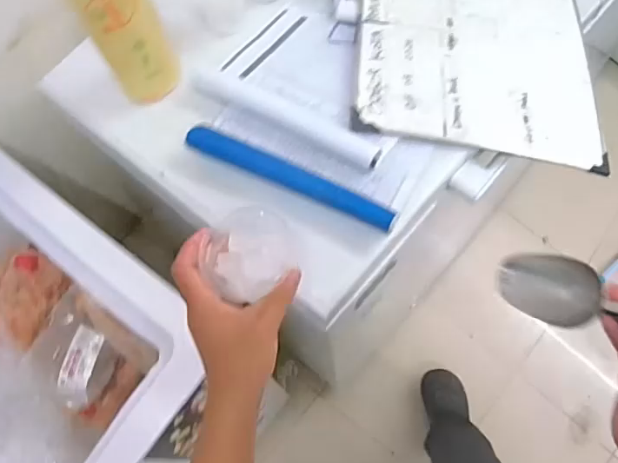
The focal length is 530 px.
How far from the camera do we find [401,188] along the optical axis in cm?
68.5

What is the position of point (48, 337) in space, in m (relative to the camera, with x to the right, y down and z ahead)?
(-0.508, 0.188, 0.933)

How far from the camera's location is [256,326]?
0.435 metres

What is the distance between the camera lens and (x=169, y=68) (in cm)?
77.9

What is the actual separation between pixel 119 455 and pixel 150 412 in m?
0.077

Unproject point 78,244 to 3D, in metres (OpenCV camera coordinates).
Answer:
(-0.372, 0.009, 0.807)

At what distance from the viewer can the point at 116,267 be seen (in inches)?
30.34

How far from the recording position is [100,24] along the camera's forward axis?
62.1 cm

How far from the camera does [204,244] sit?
0.478 meters

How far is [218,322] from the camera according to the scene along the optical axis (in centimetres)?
43.2

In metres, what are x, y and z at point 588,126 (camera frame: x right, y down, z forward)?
(0.422, -0.177, 0.728)

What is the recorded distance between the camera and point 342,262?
2.131 feet

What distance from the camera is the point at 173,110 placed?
764 mm
